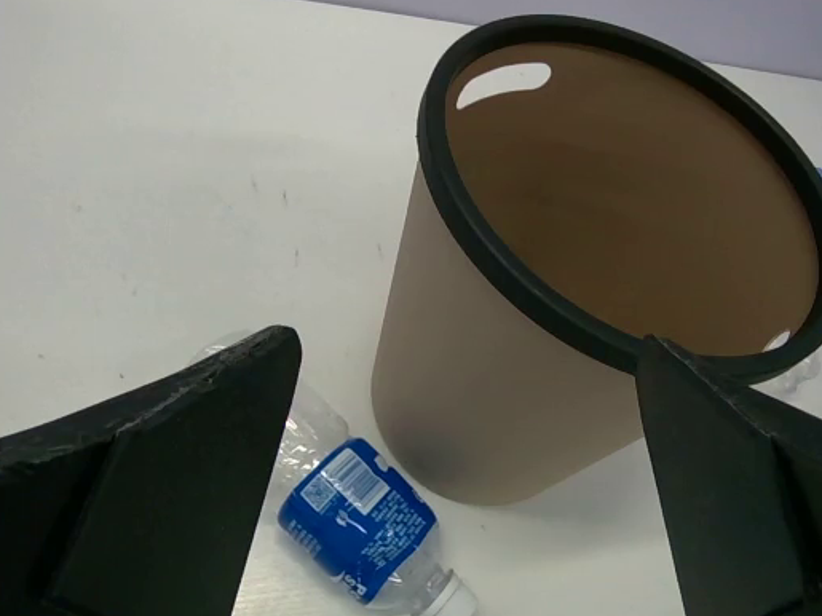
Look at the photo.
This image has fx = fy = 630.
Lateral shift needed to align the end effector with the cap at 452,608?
16 millimetres left
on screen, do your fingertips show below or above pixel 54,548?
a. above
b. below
a
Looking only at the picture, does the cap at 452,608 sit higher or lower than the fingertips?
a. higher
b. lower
b
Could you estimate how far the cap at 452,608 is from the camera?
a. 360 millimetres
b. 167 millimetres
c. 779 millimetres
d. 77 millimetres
a
